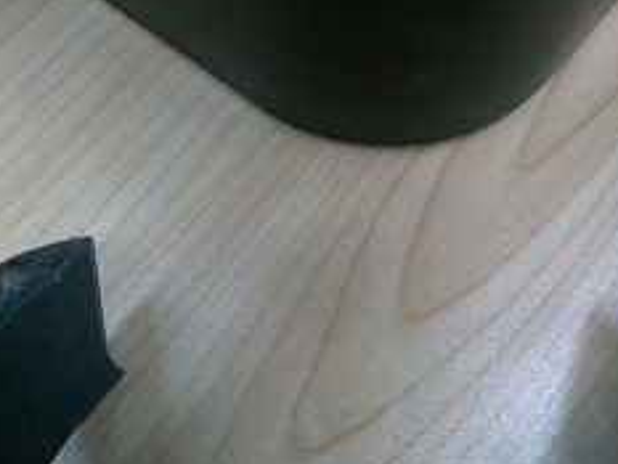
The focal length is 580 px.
### Distance from camera to the spot at pixel (290, 369): does it exceed 7.5 in?
No

### Please verify whether the lens is less than 1.5 in from the spot at pixel (603, 449).
No

### Depth of the spot at pixel (534, 348) from the viewer (inches)?
3.7 in

### How far are the spot at pixel (247, 271) and the spot at pixel (603, 449) from each other (inches)?
2.5 in

